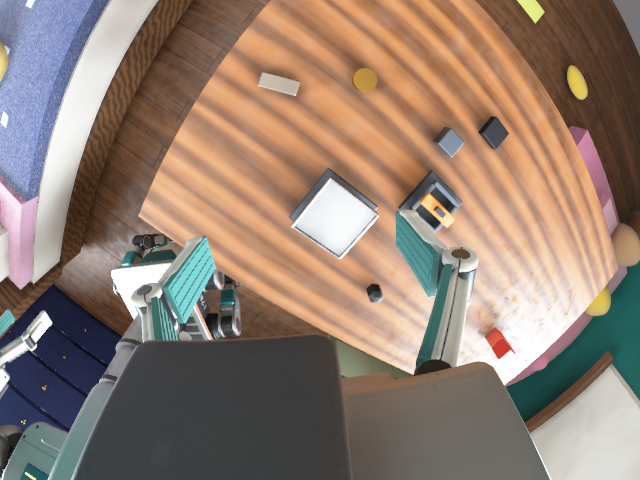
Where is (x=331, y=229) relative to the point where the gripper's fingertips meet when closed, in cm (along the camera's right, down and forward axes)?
(3.0, -2.1, 29.3)

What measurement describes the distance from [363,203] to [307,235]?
10.3 cm

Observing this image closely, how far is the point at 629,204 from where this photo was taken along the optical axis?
4.425ft

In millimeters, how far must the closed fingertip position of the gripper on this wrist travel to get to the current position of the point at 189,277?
68

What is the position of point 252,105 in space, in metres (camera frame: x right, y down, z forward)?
(-0.106, -0.211, 0.409)

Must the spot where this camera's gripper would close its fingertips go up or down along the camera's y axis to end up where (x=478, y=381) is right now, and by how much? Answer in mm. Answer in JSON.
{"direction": "down", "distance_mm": 23}

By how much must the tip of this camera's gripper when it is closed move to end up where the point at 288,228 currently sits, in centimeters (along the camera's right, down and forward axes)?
(-4.4, -2.4, 33.1)

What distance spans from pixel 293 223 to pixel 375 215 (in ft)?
0.432

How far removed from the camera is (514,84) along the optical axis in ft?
1.274

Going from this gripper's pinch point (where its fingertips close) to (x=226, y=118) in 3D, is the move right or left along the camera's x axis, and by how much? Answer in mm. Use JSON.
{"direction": "left", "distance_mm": 138}

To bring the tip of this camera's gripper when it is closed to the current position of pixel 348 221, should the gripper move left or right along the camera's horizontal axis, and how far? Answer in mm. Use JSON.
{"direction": "right", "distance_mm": 57}

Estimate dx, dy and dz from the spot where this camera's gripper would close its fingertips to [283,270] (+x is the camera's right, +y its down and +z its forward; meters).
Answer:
(-0.058, 0.054, 0.369)

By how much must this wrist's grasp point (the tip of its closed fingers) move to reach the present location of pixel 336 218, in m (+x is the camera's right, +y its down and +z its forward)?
(0.038, -0.038, 0.285)

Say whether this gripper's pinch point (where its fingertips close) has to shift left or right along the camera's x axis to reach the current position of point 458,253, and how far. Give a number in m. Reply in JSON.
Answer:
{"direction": "right", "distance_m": 0.073}

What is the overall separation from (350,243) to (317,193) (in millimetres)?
104

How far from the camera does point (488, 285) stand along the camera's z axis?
579 mm

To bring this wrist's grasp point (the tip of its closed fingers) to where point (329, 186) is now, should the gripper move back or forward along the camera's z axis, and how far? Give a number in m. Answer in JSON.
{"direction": "forward", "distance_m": 0.261}

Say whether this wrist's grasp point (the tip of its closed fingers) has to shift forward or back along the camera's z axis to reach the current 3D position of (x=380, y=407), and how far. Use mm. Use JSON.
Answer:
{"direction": "back", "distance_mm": 128}

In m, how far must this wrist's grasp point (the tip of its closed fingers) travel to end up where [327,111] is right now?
0.320

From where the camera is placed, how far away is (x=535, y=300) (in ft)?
2.016
